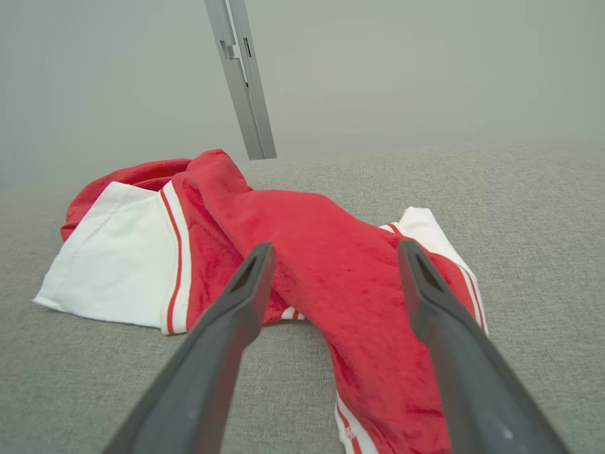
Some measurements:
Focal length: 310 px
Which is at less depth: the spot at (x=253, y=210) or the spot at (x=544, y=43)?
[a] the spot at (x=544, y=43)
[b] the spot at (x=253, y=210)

[b]

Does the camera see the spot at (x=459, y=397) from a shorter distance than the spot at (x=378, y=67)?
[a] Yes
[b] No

[a]

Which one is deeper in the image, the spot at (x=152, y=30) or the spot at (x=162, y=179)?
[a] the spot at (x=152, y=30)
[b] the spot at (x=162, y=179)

[a]

